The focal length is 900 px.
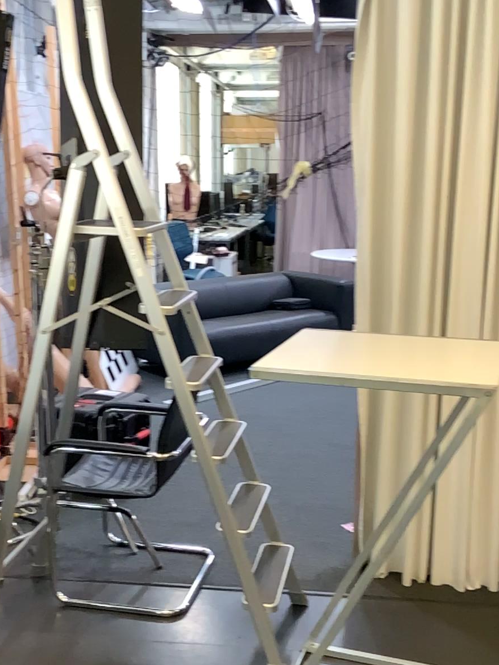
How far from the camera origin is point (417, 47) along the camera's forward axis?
3.12 metres

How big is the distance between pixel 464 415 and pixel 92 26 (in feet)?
5.69

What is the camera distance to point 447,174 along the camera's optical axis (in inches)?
126

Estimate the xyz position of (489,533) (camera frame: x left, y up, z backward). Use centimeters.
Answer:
(-91, -76, -342)

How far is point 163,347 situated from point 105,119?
0.77m

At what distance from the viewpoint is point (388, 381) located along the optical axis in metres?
2.20

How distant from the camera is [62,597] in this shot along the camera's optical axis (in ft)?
10.8

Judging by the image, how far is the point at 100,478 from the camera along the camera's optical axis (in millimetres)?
3595

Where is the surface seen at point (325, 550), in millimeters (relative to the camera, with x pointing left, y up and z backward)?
(-325, -943, -3877)

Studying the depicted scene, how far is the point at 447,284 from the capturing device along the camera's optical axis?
129 inches

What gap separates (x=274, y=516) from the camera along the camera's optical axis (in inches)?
168

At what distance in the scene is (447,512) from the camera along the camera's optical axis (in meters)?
3.40

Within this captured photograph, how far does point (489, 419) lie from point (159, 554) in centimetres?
144

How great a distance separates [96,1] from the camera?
9.74 ft

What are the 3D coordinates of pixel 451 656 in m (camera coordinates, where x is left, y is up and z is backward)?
(-0.66, -1.06, -2.94)
